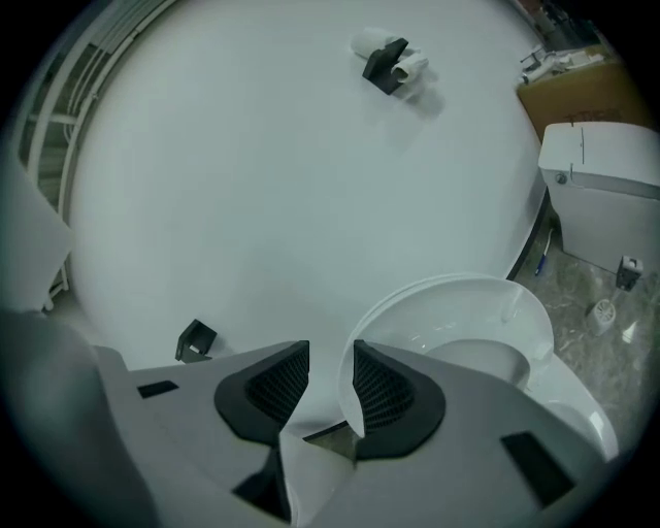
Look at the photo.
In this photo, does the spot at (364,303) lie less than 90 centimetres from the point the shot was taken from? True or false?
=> True.
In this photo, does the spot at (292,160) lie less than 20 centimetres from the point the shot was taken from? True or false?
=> False.
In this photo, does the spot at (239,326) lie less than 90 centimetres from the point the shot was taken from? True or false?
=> True.
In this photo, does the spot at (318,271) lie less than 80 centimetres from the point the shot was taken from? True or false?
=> True.
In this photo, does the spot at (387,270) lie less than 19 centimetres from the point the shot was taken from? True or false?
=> False.
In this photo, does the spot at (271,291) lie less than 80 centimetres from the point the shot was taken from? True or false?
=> True.
